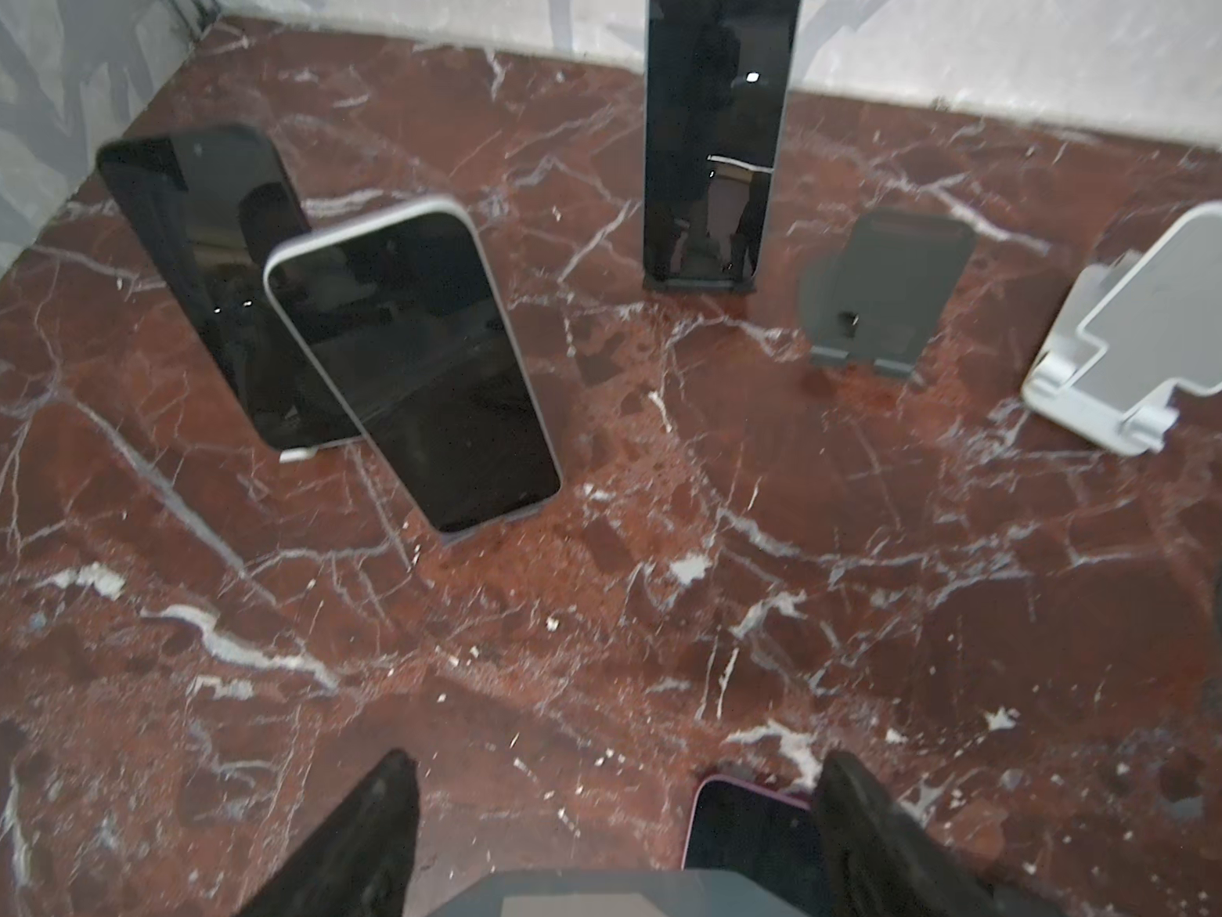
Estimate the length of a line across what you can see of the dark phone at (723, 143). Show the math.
Actual span ≈ 6.9 cm
Edge pixels: (646, 140), (776, 146)
Span in pixels = √((776 - 646)² + (146 - 140)²) = 130 px
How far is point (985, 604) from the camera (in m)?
0.268
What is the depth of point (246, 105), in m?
0.456
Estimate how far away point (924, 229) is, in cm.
25.9
